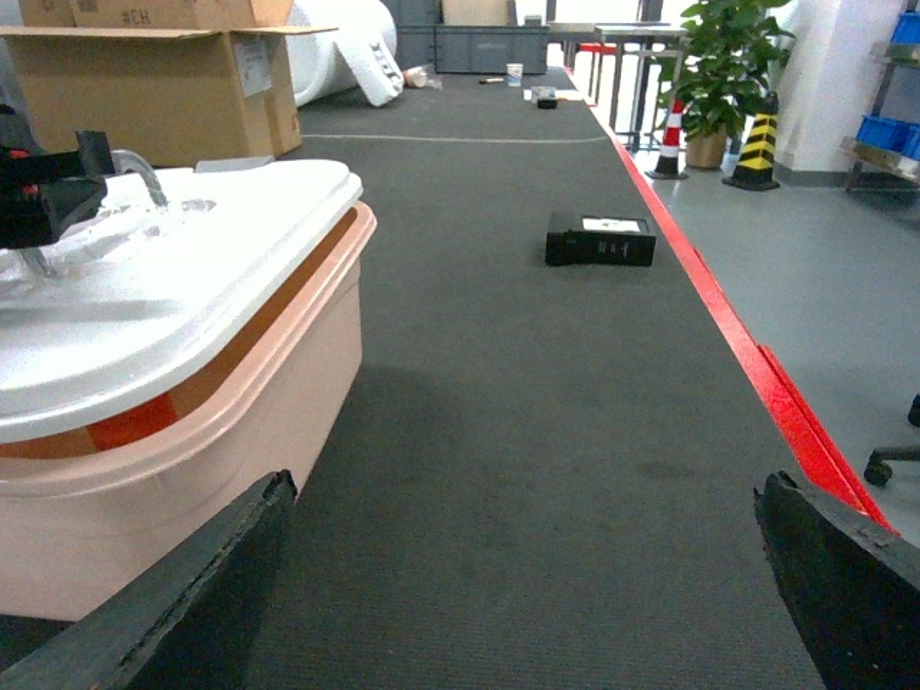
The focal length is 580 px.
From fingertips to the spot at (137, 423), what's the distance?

It measures 6.8 in.

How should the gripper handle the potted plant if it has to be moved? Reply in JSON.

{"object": "potted plant", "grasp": "hold by the pot, not the leaves", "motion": "slow, keep upright"}

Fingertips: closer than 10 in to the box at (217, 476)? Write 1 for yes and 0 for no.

1

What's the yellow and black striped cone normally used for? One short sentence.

It's used to warn people of a hazard or mark off an area.

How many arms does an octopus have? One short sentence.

An octopus has eight arms.

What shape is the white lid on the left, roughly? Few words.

Rectangular with rounded corners

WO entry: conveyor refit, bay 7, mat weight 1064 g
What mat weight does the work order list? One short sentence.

The work order lists a mat weight of 1064 g.

